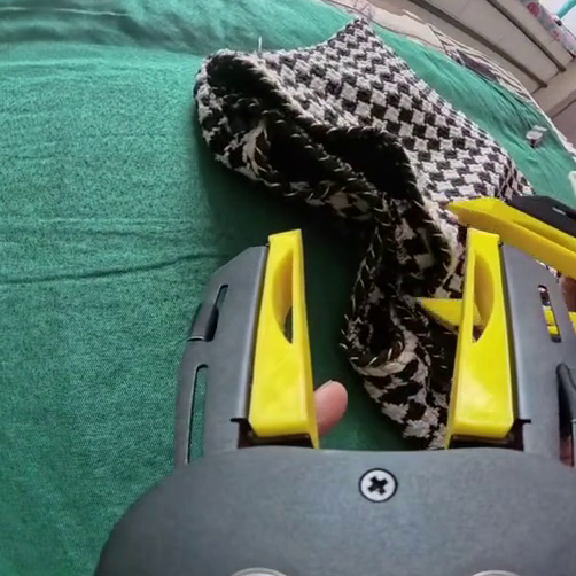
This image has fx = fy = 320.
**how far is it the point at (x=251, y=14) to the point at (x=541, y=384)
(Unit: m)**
0.476 m

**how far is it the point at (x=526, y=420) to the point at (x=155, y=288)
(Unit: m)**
0.201 m

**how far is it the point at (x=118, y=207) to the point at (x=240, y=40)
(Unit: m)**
0.264 m

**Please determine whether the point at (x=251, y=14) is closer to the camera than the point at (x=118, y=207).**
no

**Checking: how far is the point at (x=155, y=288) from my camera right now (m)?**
0.202 m

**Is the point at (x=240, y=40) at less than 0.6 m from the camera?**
yes

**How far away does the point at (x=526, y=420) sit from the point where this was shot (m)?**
0.054 m

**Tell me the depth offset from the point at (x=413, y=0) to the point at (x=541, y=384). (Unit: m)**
-0.980 m

